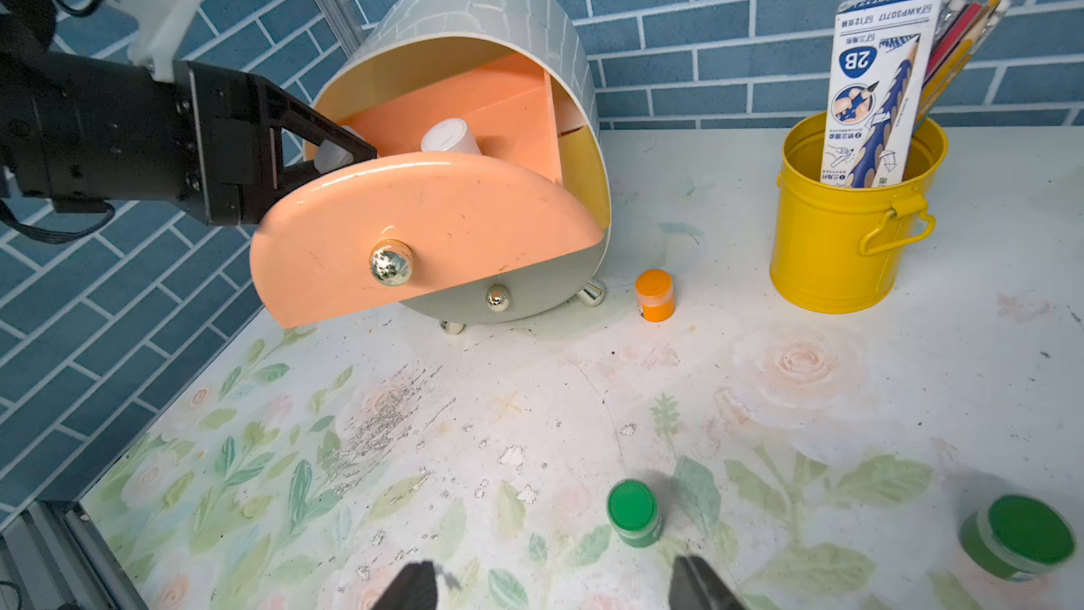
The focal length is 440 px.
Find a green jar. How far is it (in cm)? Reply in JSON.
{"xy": [634, 511], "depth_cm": 28.7}
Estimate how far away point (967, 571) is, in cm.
24.7
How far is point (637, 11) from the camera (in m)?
0.53
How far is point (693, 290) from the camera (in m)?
0.42
